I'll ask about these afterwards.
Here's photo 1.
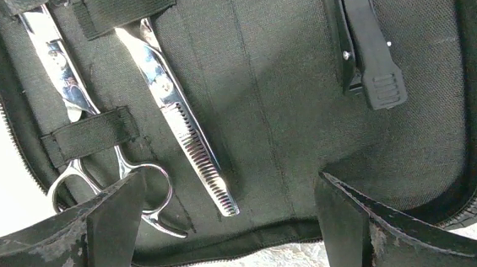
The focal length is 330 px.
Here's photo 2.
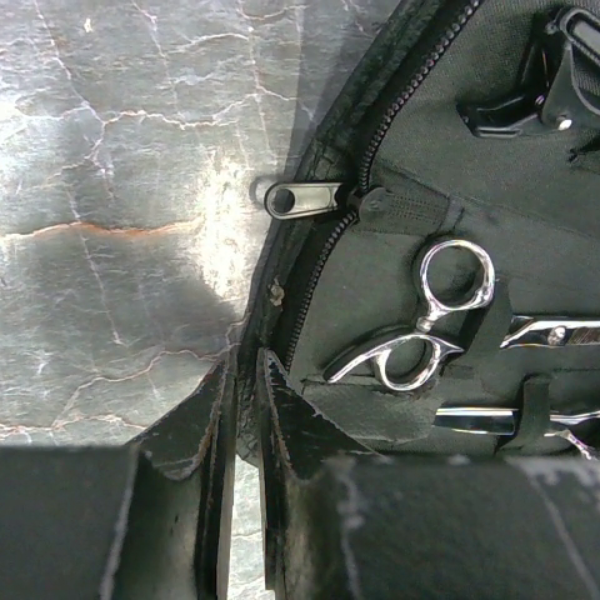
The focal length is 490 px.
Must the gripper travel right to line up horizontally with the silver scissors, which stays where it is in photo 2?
yes
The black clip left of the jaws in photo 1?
no
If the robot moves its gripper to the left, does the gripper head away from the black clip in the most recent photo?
yes
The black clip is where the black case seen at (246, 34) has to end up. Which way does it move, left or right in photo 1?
right
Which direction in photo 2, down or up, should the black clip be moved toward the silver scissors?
down
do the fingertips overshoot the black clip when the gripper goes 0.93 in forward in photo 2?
no
